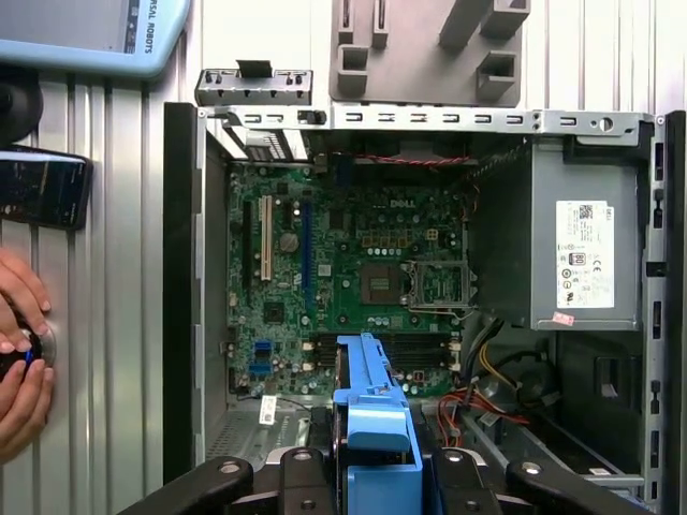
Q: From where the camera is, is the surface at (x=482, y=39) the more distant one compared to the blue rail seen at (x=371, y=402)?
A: Yes
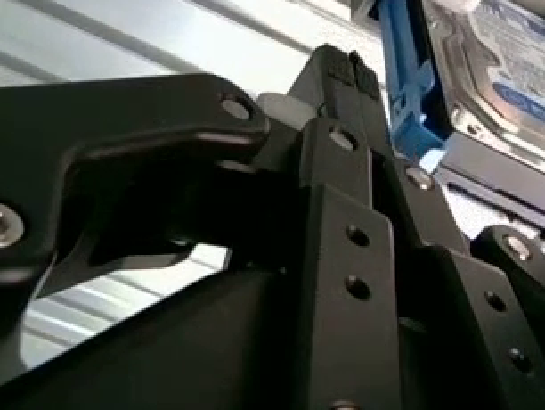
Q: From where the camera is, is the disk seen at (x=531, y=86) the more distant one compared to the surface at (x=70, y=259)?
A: Yes
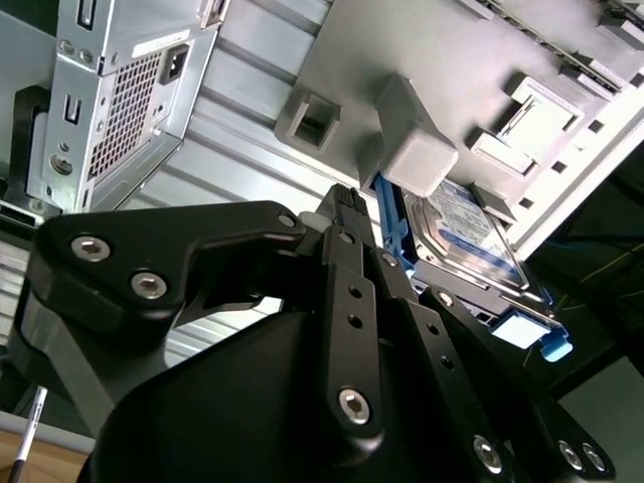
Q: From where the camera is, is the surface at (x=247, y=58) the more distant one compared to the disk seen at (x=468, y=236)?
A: Yes
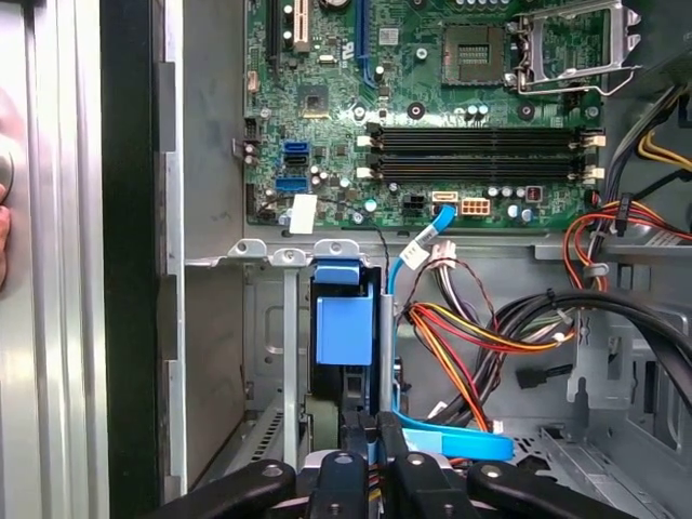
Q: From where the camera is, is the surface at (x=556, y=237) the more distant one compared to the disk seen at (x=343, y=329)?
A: Yes
